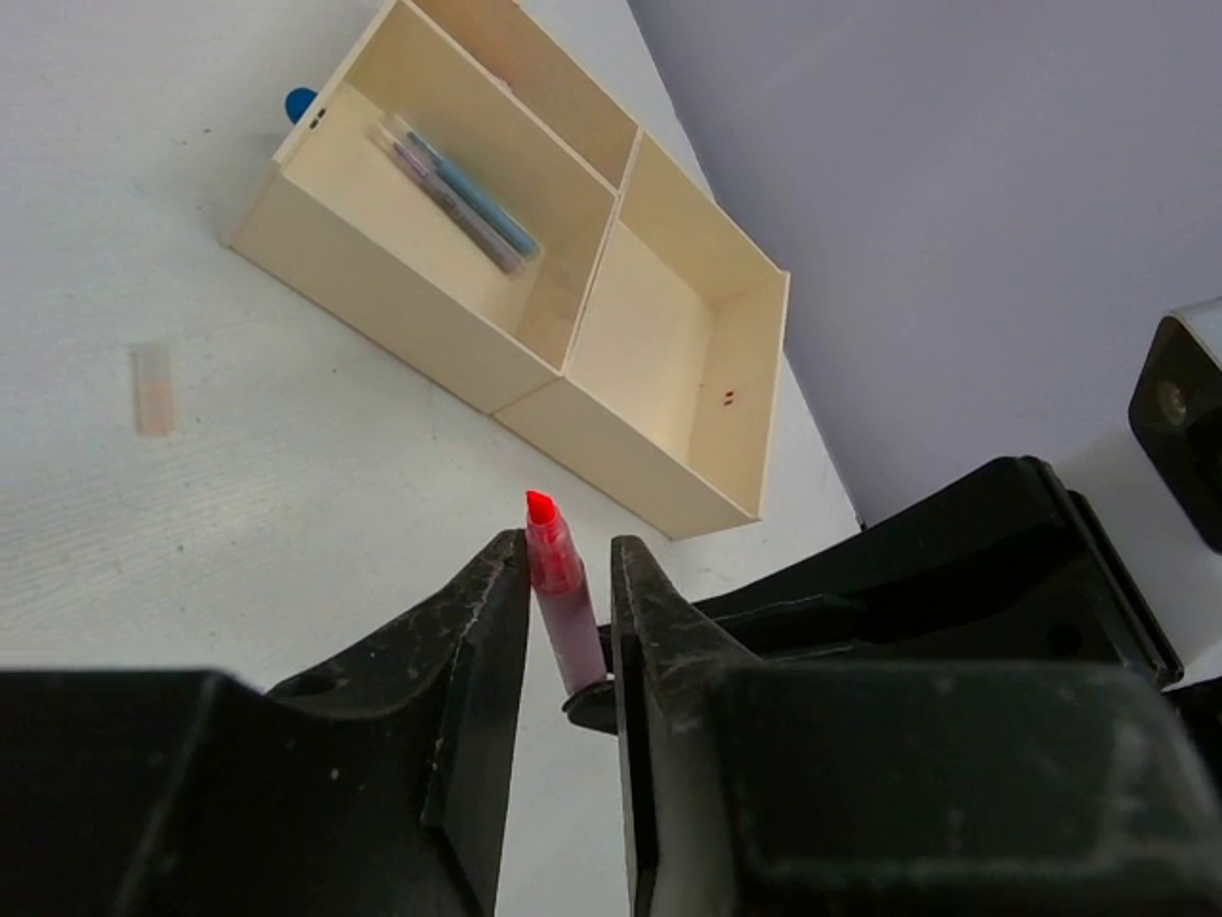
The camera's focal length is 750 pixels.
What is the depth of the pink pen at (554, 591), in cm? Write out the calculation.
Actual span ≈ 1.0 cm
Opposite edges: (536, 596), (586, 585)
Span in the image = √((586 - 536)² + (596 - 585)²) = 51 px
Depth = focal length · actual span / span in the image = 750 · 1.0 / 51 = 14.7 cm
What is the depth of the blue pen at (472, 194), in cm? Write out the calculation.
Actual span ≈ 11.4 cm
Opposite edges: (397, 118), (533, 255)
Span in the image = √((533 - 397)² + (255 - 118)²) = 193 px
Depth = focal length · actual span / span in the image = 750 · 11.4 / 193 = 44.3 cm
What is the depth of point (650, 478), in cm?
46.4
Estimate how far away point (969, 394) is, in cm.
66.7
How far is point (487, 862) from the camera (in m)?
0.11
